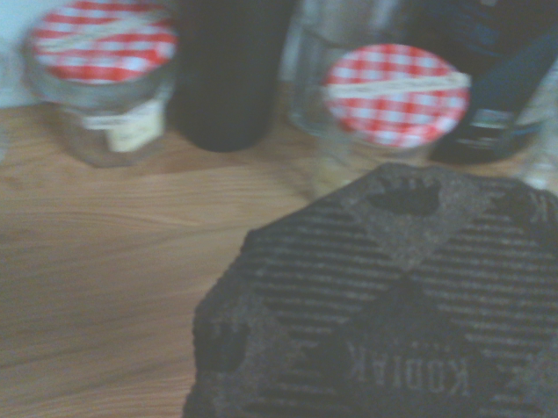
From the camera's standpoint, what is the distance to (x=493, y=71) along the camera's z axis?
0.401m

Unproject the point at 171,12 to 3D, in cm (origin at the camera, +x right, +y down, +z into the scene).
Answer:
(-8.1, -14.8, 40.3)

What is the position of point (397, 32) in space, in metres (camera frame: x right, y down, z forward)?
(0.092, -0.138, 0.415)

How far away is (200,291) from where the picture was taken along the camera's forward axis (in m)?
0.385

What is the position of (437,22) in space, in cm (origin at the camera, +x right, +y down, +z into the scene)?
(11.9, -14.1, 40.4)

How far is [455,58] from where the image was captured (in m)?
0.408

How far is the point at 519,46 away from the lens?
1.254 ft

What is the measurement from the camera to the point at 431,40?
16.36 inches

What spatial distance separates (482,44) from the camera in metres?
0.390

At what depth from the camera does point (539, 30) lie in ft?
1.215

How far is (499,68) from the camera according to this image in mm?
398

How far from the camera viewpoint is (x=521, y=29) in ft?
1.224
